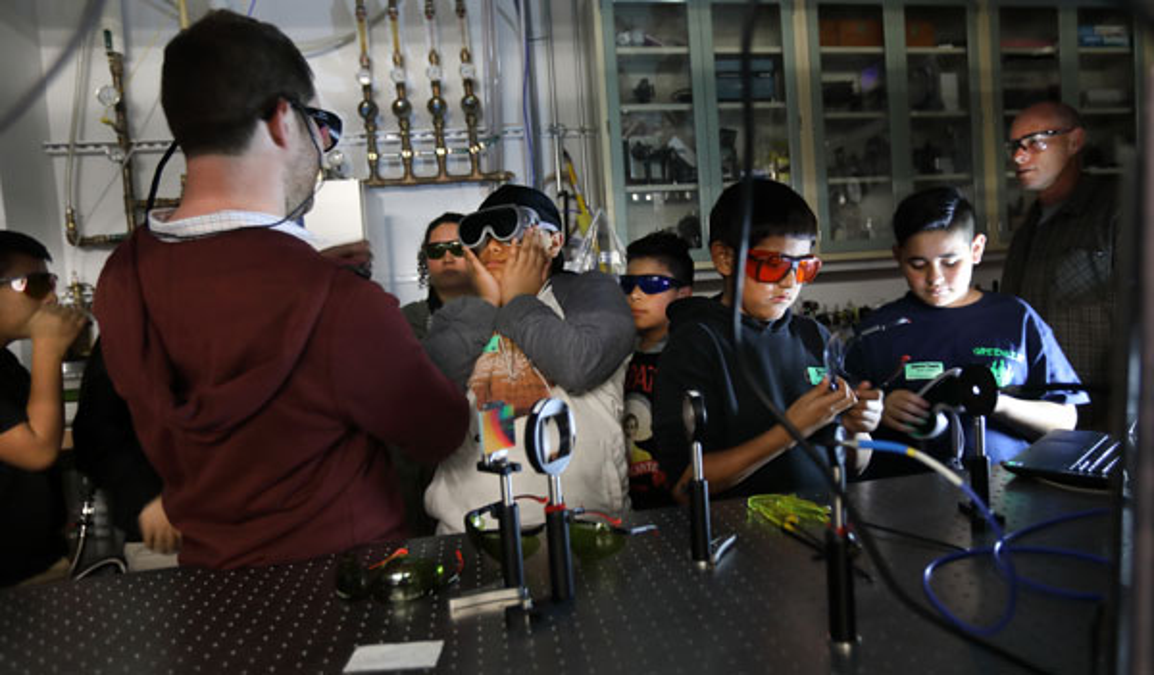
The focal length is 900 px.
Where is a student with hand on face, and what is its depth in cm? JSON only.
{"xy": [531, 358], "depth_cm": 145.3}
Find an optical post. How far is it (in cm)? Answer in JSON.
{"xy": [556, 499], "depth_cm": 99.3}
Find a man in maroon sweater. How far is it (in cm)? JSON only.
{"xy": [262, 327], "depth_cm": 111.8}
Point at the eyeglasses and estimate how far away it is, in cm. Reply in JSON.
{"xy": [499, 224], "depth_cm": 154.0}
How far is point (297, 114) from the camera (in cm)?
123.0
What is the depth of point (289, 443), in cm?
113.9
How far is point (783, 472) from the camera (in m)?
1.521
